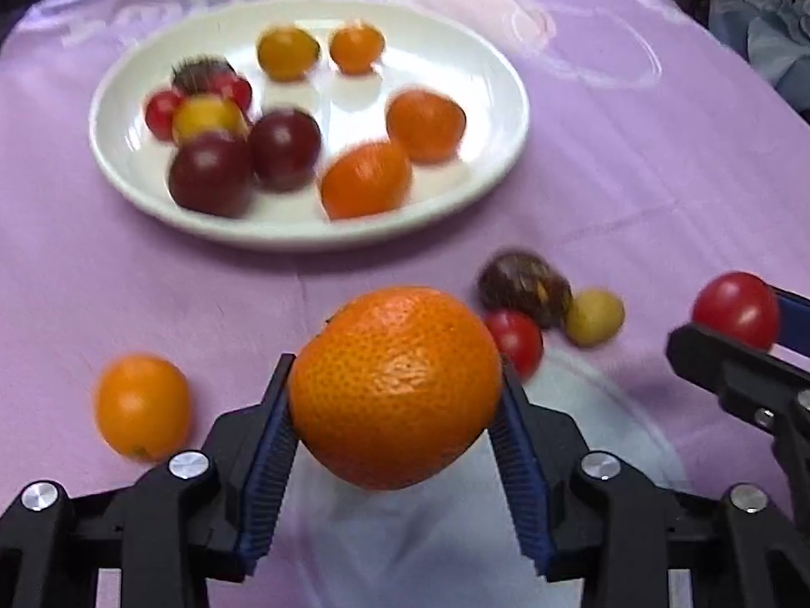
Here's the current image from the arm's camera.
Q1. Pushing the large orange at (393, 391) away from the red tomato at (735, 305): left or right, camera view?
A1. Left.

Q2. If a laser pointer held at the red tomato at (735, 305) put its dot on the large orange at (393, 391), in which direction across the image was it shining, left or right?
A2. Left.

